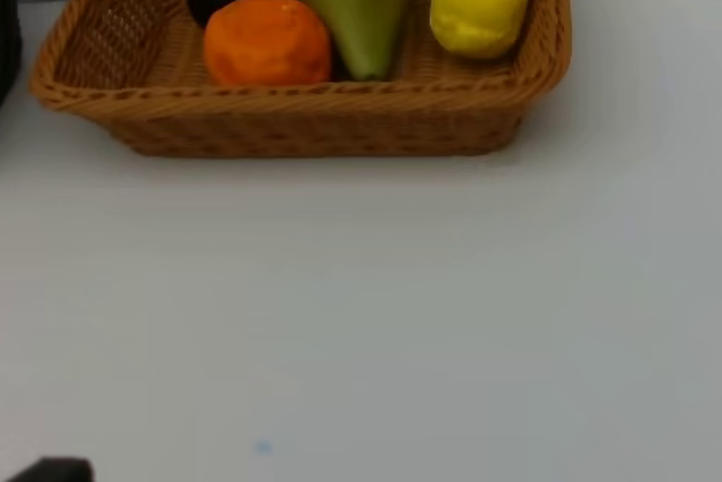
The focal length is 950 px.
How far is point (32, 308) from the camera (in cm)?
49.9
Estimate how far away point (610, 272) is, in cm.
48.9
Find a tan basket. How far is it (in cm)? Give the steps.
Pixel: (291, 122)
Endpoints: (47, 40), (571, 27)
Span in the image = sqrt((571 - 47)**2 + (40 - 27)**2) = 524 px
Physical span ~ 29.3 cm
Depth = focal length * physical span / span in the image = 950 * 29.3 / 524 = 53.1 cm
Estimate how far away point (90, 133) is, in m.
0.593
